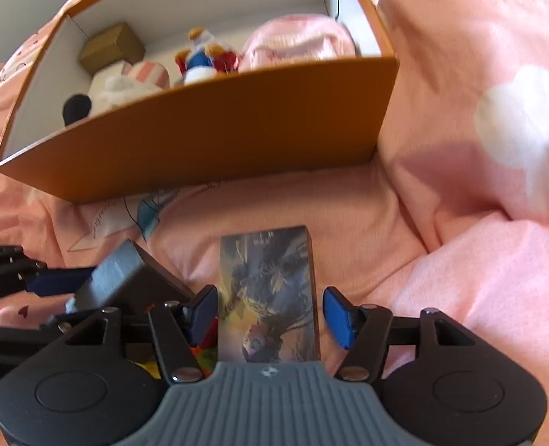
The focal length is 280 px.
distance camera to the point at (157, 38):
28.1 cm
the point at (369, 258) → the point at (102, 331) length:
15.0 cm
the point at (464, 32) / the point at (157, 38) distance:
33.2 cm
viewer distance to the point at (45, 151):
14.1 cm
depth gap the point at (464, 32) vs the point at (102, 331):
6.4 cm
